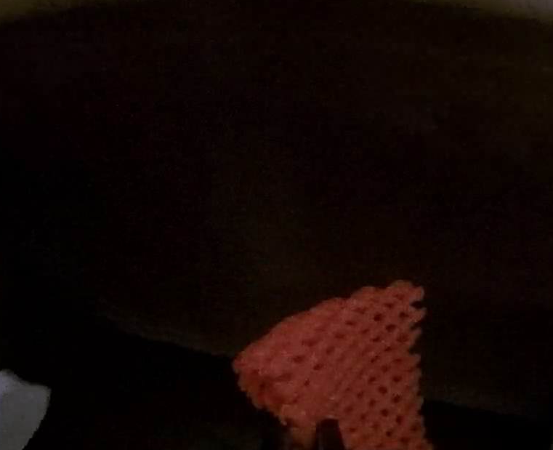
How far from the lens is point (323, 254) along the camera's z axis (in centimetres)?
31.1

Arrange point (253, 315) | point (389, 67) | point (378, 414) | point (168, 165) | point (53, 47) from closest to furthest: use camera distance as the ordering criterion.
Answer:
point (378, 414) → point (389, 67) → point (53, 47) → point (168, 165) → point (253, 315)

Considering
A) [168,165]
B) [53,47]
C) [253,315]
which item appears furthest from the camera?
[253,315]

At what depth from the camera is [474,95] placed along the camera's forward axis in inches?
7.63

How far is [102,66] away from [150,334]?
32.0 cm

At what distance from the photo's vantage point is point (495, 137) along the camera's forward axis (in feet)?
0.675

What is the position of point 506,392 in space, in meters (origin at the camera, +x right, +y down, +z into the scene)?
(0.187, 0.133, 0.390)

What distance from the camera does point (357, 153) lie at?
239 millimetres

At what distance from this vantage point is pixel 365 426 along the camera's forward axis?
14.4cm

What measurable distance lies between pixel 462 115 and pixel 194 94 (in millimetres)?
118

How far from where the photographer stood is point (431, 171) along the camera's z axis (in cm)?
23.3

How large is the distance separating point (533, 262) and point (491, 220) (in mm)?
41

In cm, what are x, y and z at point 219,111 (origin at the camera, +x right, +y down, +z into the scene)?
(-2.6, -5.3, 24.3)

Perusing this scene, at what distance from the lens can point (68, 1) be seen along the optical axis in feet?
0.703

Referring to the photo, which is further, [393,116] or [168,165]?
[168,165]

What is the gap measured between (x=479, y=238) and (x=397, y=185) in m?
0.054

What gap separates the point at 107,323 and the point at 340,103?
37.3 cm

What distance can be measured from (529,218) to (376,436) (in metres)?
0.144

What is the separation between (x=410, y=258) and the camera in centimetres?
28.9

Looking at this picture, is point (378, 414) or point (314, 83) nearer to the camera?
point (378, 414)

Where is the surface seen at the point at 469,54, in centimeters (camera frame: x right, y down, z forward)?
(7.0, -6.4, 18.1)

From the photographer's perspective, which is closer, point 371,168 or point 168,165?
point 371,168

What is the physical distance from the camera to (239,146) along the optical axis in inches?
10.18
